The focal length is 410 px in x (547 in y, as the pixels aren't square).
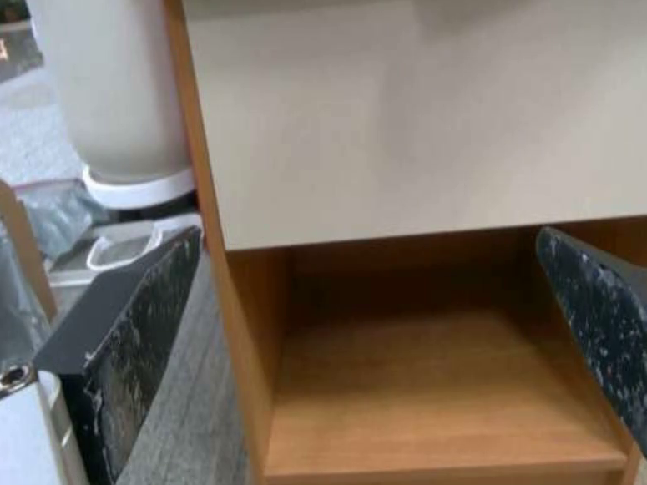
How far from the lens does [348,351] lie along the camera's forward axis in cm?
54.1

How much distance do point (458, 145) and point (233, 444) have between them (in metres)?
0.422

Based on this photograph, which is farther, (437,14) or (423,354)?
(423,354)

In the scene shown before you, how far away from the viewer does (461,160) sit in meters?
0.286

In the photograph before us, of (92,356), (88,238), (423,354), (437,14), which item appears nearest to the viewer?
(92,356)

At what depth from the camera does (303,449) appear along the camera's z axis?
1.454 feet

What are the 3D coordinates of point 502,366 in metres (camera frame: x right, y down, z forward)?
(0.220, 0.115, 0.498)

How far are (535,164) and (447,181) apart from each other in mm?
62

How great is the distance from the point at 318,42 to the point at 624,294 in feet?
0.700

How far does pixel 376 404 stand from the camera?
0.475m

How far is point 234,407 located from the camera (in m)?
0.589

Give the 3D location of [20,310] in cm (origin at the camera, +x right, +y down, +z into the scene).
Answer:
(-46.0, 7.8, 62.0)

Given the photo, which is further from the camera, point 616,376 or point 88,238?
point 88,238

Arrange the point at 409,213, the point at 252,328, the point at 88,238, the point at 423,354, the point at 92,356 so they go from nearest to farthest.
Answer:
the point at 92,356
the point at 409,213
the point at 252,328
the point at 423,354
the point at 88,238

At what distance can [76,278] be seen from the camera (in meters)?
0.848

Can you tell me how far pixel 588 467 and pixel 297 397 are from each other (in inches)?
12.29

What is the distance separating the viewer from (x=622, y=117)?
0.885 ft

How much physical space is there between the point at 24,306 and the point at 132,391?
26.75 inches

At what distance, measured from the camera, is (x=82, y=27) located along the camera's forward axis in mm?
796

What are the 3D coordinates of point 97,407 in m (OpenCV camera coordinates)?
(-0.042, 0.023, 0.076)

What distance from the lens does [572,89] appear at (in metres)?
0.264

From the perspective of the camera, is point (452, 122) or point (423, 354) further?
point (423, 354)

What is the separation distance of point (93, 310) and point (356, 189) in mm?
226
